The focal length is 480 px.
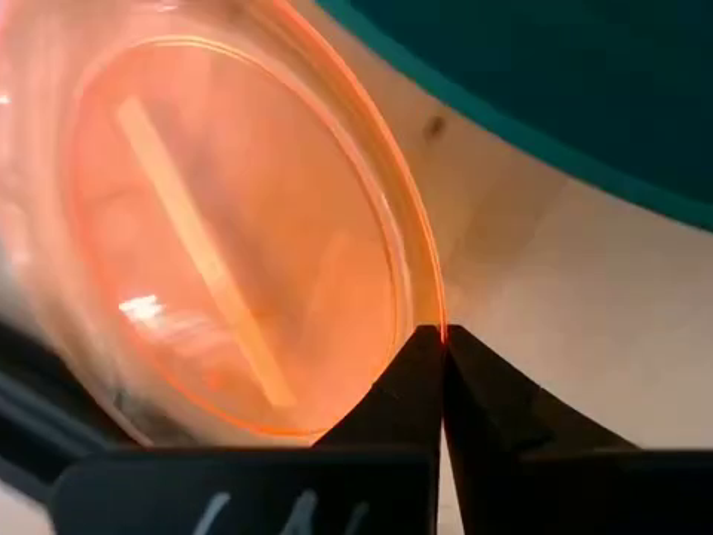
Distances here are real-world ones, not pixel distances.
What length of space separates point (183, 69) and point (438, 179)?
75 mm

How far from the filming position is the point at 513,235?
11.6 cm

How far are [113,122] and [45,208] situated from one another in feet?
0.142

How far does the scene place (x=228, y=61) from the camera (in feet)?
0.419

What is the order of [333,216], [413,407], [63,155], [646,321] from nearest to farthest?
[413,407], [646,321], [333,216], [63,155]

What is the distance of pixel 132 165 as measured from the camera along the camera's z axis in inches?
5.83

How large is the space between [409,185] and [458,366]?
55 millimetres

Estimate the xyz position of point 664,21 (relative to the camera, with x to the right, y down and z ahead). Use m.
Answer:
(0.062, -0.050, 0.092)

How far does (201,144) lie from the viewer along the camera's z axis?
0.451 feet

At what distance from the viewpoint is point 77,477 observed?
0.036 metres

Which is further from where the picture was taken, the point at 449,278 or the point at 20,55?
the point at 20,55

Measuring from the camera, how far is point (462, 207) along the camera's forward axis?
4.68 inches

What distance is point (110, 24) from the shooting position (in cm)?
13.4

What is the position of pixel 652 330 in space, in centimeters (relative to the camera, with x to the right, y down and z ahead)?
(7.1, 1.5, 10.8)

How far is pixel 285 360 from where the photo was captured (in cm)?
14.9

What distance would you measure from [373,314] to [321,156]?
4.5 cm

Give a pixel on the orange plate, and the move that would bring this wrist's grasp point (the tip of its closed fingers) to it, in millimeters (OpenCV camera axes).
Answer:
(214,223), offset (-60, -33, 36)

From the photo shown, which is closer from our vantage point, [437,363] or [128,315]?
[437,363]
